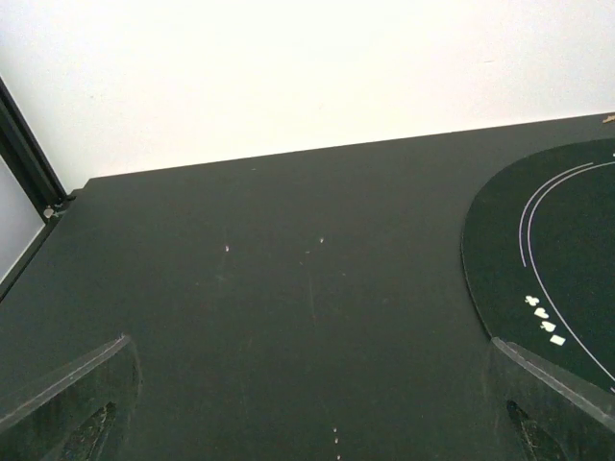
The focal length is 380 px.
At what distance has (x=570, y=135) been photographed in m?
0.456

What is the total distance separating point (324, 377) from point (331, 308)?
0.056 m

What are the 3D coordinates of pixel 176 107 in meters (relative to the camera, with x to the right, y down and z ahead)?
(-0.154, -0.147, 0.438)

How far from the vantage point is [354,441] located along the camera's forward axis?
0.201 meters

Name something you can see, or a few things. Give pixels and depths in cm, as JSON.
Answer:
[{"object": "bare black tabletop", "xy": [240, 317], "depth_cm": 27.6}]

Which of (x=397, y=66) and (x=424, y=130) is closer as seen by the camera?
(x=397, y=66)

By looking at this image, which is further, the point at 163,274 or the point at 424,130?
the point at 424,130

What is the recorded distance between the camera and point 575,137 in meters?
0.450

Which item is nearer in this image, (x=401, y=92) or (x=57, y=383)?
(x=57, y=383)

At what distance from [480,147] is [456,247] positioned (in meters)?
0.196

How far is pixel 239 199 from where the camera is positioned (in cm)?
40.6

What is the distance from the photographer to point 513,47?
434mm

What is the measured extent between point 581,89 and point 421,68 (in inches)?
8.62

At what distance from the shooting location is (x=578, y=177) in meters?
0.380

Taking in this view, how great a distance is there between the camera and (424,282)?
0.287 meters

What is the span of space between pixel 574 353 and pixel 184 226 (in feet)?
1.090

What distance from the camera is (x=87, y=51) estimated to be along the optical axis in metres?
0.392

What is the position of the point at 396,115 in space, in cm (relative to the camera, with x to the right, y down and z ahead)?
(11.1, -14.7, 47.2)
